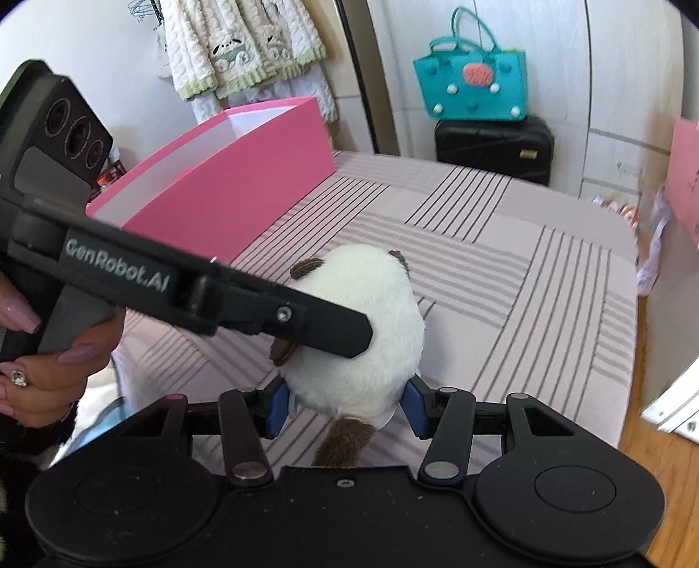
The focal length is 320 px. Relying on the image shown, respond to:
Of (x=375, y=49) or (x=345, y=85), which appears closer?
(x=375, y=49)

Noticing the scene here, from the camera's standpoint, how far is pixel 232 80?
2.738ft

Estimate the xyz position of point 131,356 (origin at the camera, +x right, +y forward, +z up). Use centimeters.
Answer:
(-21.2, 27.0, -5.2)

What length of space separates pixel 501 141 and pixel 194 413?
3.012 ft

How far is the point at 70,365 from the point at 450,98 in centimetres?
96.5

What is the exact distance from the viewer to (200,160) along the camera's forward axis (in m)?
0.438

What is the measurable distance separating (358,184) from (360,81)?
0.646 metres

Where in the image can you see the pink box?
[227,174]

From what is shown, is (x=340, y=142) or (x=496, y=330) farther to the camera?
(x=340, y=142)

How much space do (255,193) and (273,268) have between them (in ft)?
0.288

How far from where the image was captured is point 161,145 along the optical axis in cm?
127.8

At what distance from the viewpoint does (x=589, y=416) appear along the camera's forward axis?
0.148 meters

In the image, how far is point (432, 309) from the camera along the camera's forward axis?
23.0cm

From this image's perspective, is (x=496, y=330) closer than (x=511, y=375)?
No

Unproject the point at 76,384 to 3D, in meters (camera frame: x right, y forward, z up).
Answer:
(-0.127, 0.112, -0.038)

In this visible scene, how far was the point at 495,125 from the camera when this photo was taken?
2.399ft

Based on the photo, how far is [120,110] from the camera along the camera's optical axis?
3.372 ft

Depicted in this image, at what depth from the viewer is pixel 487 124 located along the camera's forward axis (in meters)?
0.742
